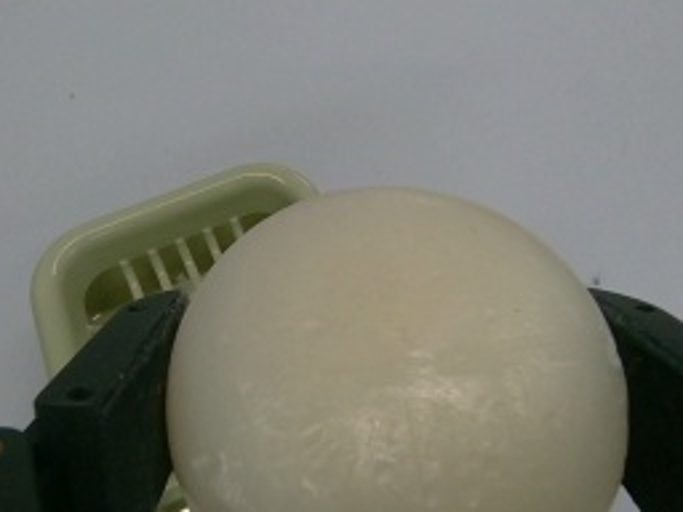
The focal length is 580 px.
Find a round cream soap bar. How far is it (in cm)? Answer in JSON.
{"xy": [396, 393], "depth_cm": 7.0}
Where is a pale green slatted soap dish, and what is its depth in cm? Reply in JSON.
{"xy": [145, 249], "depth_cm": 17.1}
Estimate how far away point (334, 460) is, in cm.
6.7
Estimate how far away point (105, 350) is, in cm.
7.8
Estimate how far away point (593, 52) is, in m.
0.236
